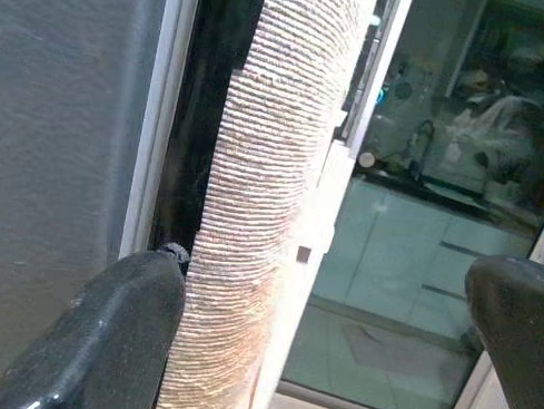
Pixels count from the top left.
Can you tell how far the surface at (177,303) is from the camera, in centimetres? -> 9.5 centimetres
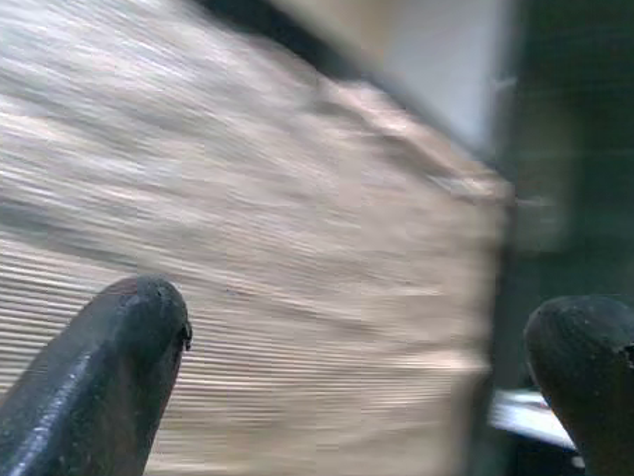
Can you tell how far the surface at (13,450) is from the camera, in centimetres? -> 5.4 centimetres
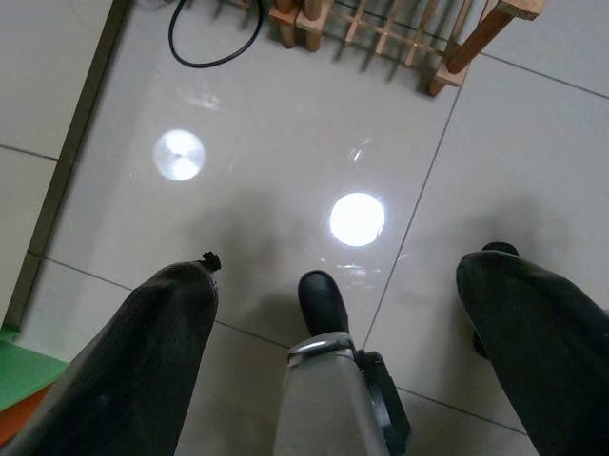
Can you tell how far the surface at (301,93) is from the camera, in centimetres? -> 63.8 centimetres
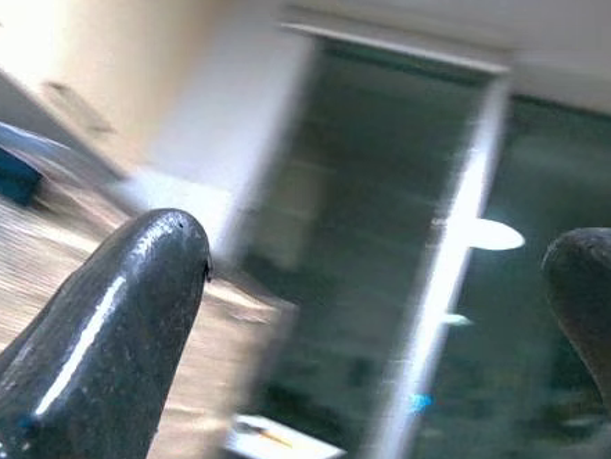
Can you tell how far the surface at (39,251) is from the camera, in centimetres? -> 28.0 centimetres
